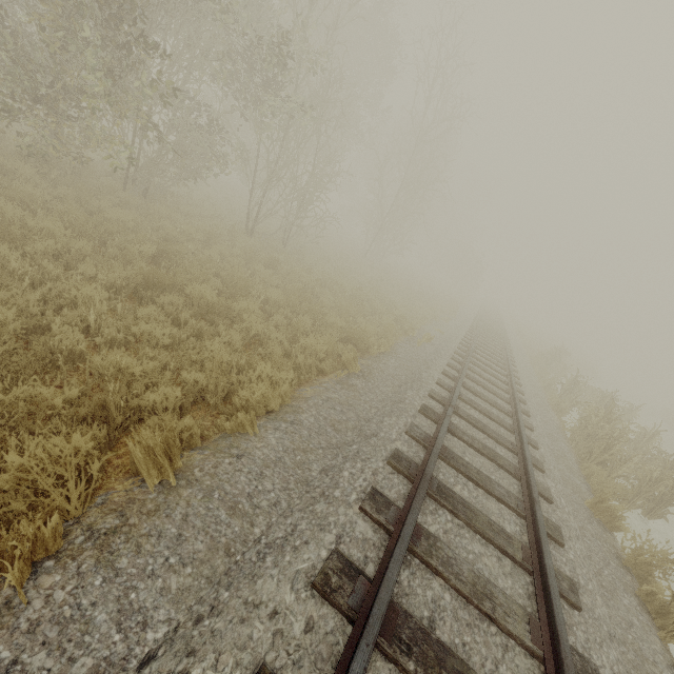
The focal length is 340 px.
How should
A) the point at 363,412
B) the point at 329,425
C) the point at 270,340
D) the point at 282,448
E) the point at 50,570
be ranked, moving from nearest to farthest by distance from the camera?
1. the point at 50,570
2. the point at 282,448
3. the point at 329,425
4. the point at 363,412
5. the point at 270,340

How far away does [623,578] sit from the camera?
4898mm

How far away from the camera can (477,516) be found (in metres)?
4.18

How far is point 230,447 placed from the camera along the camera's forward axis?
366 cm

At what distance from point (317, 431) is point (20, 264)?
16.4 ft

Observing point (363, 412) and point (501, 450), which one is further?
point (501, 450)

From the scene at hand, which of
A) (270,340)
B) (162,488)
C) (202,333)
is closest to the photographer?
(162,488)

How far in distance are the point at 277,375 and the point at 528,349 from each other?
24124mm

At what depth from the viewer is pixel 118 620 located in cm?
204

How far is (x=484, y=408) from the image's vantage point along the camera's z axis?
7.83m

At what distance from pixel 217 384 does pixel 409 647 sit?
3.56 metres

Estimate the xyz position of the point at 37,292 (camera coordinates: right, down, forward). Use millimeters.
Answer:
(-4209, -629, 4734)

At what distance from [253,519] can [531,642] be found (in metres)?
2.68

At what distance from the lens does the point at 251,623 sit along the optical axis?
7.25 feet

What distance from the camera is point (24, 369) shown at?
3328 millimetres

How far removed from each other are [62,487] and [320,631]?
2.33m

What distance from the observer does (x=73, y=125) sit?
9602 mm

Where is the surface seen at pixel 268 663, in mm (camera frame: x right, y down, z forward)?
(-422, 2001, 2062)

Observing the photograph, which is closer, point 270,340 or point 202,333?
point 202,333

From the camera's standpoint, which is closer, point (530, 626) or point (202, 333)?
point (530, 626)

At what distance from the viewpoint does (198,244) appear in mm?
10125

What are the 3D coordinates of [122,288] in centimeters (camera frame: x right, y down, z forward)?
(-382, -87, 601)
